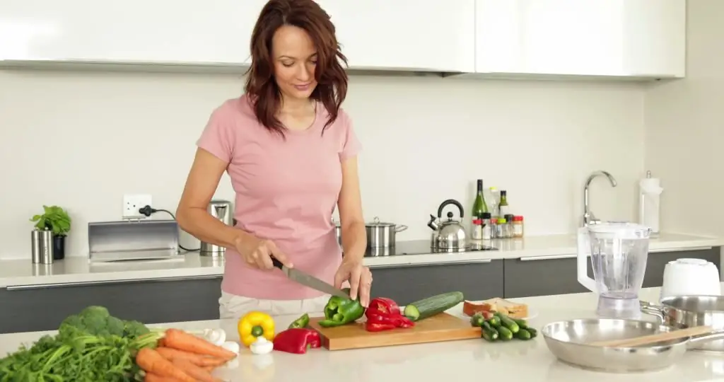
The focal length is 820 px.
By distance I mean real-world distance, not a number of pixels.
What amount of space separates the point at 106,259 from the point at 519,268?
1.74 meters

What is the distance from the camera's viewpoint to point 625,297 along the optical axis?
2.06 meters

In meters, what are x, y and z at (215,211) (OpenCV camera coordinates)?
(-0.62, 0.09, 3.48)

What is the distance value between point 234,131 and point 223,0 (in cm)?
124

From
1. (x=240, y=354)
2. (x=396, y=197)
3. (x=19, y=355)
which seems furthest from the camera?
(x=396, y=197)

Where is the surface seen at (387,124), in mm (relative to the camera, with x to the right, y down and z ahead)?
(124, -316, 3943)

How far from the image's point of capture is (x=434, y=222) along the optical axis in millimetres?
3920

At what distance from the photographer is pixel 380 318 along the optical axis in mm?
1851

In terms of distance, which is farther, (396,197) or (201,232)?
(396,197)

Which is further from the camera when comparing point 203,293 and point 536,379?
point 203,293

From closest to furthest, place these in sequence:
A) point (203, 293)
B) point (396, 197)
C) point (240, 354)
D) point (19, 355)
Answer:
point (19, 355) → point (240, 354) → point (203, 293) → point (396, 197)

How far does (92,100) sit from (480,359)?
94.2 inches

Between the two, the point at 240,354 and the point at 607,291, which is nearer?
the point at 240,354

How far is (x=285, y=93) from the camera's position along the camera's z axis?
7.42 ft

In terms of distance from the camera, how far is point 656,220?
4.22 metres

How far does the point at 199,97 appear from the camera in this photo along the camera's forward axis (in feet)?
12.0

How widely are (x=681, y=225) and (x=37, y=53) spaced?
10.1ft

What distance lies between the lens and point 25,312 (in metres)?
2.93

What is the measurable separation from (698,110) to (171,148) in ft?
8.25

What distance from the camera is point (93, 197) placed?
3.52 meters

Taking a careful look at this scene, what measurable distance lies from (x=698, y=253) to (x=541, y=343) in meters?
2.40

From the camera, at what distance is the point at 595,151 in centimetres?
436

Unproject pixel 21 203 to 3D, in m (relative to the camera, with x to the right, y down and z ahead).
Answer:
(-1.42, 0.05, 3.43)
